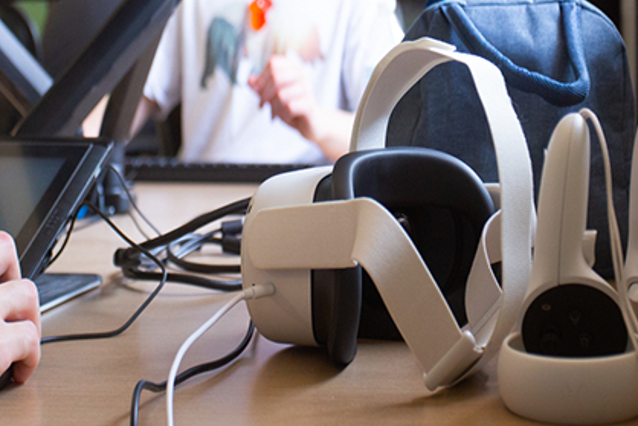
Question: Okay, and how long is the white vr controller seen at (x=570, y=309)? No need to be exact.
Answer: Around 136 millimeters, longest side.

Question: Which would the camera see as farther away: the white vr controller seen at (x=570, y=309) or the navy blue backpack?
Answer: The navy blue backpack.

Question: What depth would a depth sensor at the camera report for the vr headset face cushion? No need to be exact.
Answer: Looks like 577 millimeters.

